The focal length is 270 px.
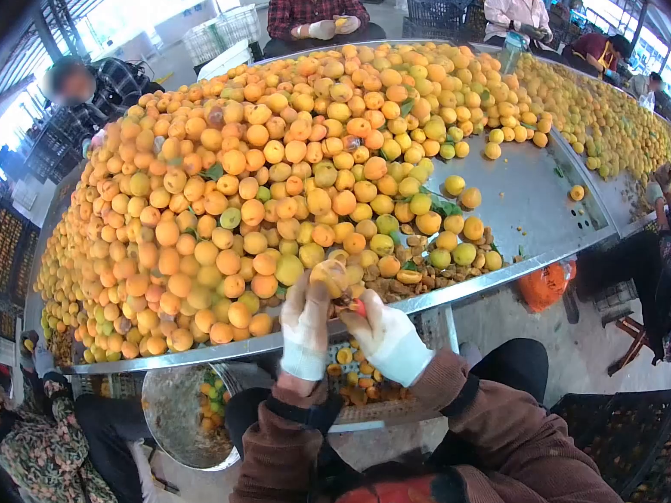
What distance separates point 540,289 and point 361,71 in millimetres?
847

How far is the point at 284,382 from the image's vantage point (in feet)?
0.953

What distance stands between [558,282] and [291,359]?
826 millimetres

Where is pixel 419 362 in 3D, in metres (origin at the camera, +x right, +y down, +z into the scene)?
(0.099, 0.133, 0.286)

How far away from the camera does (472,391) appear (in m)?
0.267

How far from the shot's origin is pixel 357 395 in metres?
0.708

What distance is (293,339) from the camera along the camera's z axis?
292mm

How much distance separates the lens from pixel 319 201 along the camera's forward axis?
1.551ft

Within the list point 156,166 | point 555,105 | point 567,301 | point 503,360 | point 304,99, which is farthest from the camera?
point 567,301

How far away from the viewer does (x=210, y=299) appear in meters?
0.448

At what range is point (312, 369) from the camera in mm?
291

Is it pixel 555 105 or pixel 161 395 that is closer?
pixel 161 395

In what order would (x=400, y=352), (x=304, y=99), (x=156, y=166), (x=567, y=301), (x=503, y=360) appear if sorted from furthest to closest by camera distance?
(x=567, y=301) → (x=304, y=99) → (x=156, y=166) → (x=503, y=360) → (x=400, y=352)

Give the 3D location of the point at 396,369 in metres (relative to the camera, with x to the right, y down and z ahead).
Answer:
(0.071, 0.139, 0.286)

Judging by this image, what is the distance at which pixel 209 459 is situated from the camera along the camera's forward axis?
0.454 meters

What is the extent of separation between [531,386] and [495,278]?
0.202 metres

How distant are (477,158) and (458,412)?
0.599 meters

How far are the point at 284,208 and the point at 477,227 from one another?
1.193 ft

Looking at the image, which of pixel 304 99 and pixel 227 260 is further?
pixel 304 99

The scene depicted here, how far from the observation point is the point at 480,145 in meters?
0.607

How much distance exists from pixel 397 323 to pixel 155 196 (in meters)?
0.471

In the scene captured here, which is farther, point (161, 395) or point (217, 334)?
point (161, 395)

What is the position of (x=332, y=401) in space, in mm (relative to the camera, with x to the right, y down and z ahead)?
(-6, 213, 334)
